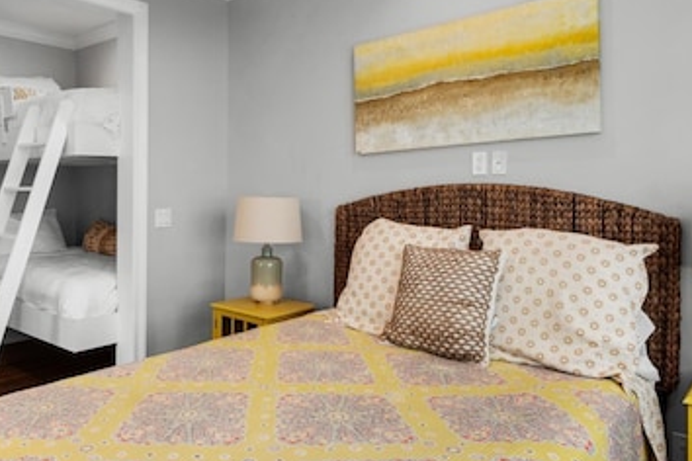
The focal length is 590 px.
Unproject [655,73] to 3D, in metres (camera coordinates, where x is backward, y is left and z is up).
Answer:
(-2.32, -1.16, 0.60)

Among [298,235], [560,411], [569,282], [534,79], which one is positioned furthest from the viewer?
[298,235]

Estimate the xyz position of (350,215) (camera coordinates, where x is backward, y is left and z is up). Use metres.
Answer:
(-3.11, -0.02, 0.08)

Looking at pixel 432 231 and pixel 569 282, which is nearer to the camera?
pixel 569 282

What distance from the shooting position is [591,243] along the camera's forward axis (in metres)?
2.23

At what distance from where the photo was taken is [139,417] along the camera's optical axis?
5.23 ft

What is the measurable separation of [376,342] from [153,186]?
1.68 meters

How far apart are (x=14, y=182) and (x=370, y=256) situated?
6.72 feet

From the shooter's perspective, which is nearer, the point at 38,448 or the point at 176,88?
the point at 38,448

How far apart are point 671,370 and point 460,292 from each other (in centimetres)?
81

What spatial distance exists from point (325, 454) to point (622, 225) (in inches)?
60.6

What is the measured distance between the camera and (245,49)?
3620 mm

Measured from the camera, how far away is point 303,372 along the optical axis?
2.02 m

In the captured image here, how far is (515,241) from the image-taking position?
2.38 metres

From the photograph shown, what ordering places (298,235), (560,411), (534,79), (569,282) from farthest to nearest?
(298,235)
(534,79)
(569,282)
(560,411)

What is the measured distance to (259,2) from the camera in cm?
354

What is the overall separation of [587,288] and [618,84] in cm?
85

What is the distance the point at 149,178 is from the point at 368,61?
139 centimetres

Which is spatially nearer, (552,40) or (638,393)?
(638,393)

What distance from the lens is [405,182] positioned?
298cm

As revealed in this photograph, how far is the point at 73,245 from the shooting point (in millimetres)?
5287

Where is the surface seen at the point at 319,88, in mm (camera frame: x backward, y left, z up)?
(-3294, 158, 806)

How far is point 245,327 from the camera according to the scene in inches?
128
